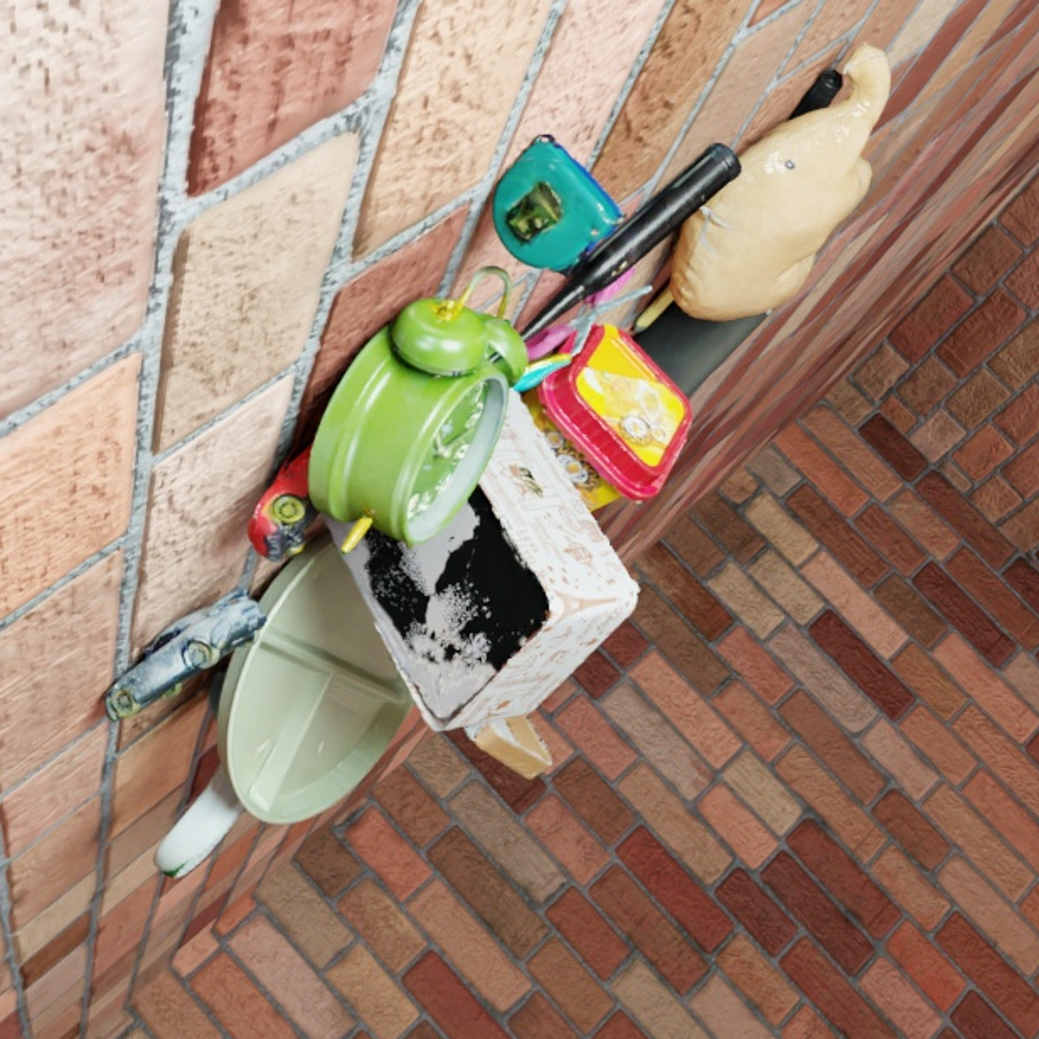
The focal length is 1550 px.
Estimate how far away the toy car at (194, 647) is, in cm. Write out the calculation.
Edges: (104, 700), (259, 605)
Physical size ≈ 11.0 cm
Size in the image = √((259 − 104)² + (700 − 605)²) = 182 px
Distance from the camera = focal length × physical size ÷ size in the image = 1550 × 11.0 ÷ 182 = 93.7 cm
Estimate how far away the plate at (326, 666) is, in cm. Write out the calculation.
Edges: (265, 592), (357, 784)
Physical size ≈ 15.0 cm
Size in the image = √((357 − 265)² + (784 − 592)²) = 213 px
Distance from the camera = focal length × physical size ÷ size in the image = 1550 × 15.0 ÷ 213 = 109.2 cm
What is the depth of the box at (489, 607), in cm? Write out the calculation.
Edges: (371, 531), (534, 777)
Physical size ≈ 18.3 cm
Size in the image = √((534 − 371)² + (777 − 531)²) = 295 px
Distance from the camera = focal length × physical size ÷ size in the image = 1550 × 18.3 ÷ 295 = 96.2 cm
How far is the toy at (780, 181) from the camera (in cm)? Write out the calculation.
Edges: (888, 61), (680, 310)
Physical size ≈ 22.3 cm
Size in the image = √((888 − 680)² + (310 − 61)²) = 324 px
Distance from the camera = focal length × physical size ÷ size in the image = 1550 × 22.3 ÷ 324 = 106.7 cm
